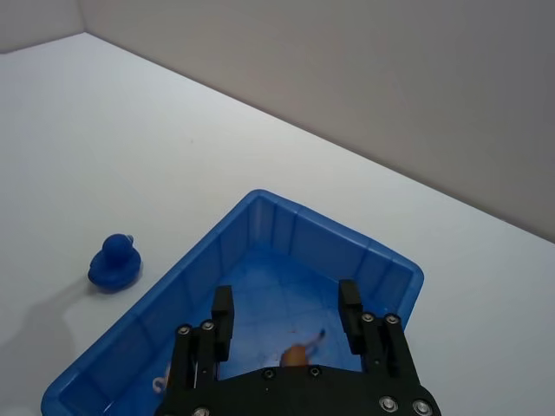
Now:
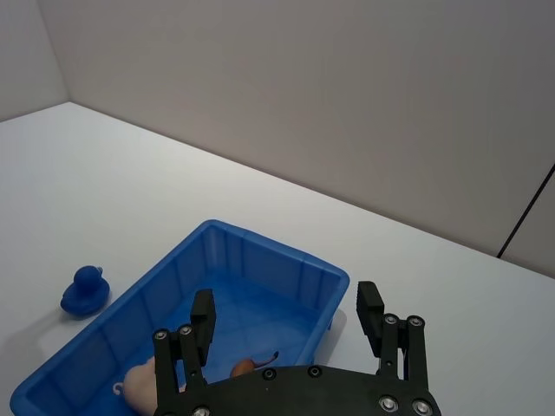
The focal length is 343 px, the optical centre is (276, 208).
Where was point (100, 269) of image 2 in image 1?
[130, 238]
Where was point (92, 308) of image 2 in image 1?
[123, 281]
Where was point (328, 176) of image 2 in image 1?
[382, 141]
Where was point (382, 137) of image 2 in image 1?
[461, 100]
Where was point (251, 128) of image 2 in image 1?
[297, 78]
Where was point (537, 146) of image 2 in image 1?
out of view
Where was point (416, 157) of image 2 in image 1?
[500, 128]
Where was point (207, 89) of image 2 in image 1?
[248, 28]
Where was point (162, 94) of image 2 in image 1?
[193, 31]
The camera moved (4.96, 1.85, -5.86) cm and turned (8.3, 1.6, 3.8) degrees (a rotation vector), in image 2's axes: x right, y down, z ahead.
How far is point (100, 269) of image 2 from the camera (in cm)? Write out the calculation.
Same point in image 1: (130, 238)
Lens distortion: small
Corrected for the turn = (130, 238) rotated by (-8.3, -1.6, -3.8) degrees = (119, 300)
Shift in y = 300 - 269 = 31 px
Pixels from centre = 300 - 208 = 92 px
Depth = (focal length * move down - pixels from centre * move ahead) / shift = (343 * 1.85 - 92 * (-5.86)) / 31 = (634.55 - (-539.12)) / 31 = 1173.67 / 31 = 37.9 cm
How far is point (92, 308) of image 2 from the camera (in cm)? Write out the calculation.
Same point in image 1: (123, 281)
Lens distortion: small
Corrected for the turn = (123, 281) rotated by (-8.3, -1.6, -3.8) degrees = (111, 347)
Shift in y = 347 - 308 = 39 px
Pixels from centre = 347 - 208 = 139 px
Depth = (focal length * move down - pixels from centre * move ahead) / shift = (343 * 1.85 - 139 * (-5.86)) / 39 = (634.55 - (-814.54)) / 39 = 1449.09 / 39 = 37.2 cm
